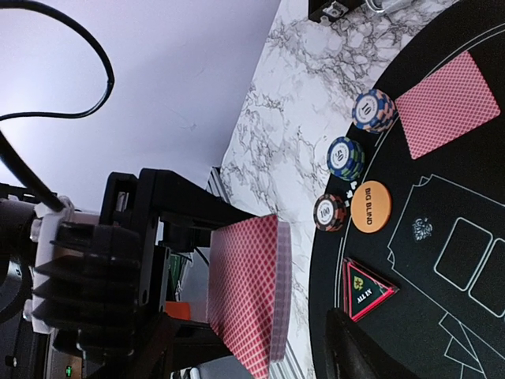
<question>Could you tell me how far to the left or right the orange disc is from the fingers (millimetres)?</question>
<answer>116 mm to the right</answer>
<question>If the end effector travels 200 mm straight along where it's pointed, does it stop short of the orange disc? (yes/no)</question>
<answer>No</answer>
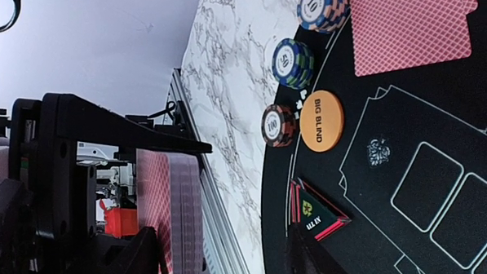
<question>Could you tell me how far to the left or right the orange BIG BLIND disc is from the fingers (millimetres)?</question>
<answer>81 mm to the right</answer>
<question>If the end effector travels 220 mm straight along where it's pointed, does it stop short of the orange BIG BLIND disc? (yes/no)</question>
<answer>No</answer>
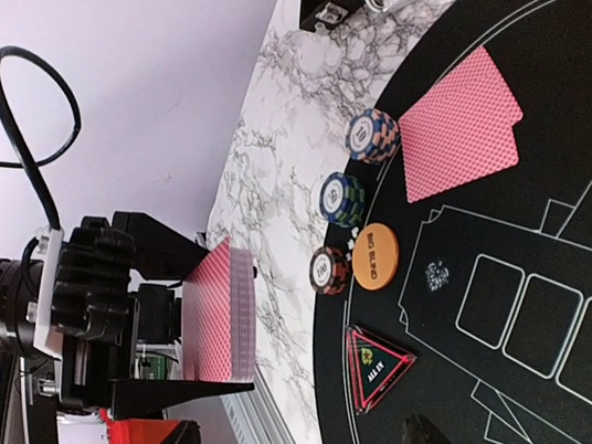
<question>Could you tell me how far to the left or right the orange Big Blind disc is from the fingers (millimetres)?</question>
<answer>56 mm to the right</answer>
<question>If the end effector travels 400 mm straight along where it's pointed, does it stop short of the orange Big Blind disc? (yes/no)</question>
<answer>No</answer>
